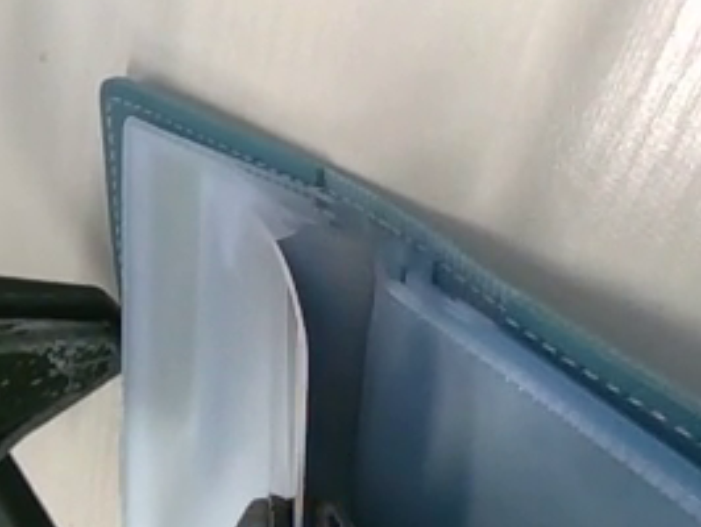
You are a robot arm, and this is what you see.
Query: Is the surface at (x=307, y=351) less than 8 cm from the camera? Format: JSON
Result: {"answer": false}
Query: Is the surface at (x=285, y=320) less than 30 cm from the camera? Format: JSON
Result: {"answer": true}
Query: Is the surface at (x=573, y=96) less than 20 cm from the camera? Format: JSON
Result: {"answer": true}
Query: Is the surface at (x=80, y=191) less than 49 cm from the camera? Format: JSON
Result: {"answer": true}
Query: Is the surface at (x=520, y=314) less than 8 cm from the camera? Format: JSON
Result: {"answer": false}
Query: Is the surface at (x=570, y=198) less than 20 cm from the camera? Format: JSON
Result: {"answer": true}
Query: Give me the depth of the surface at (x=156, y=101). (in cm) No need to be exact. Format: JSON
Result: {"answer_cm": 18}
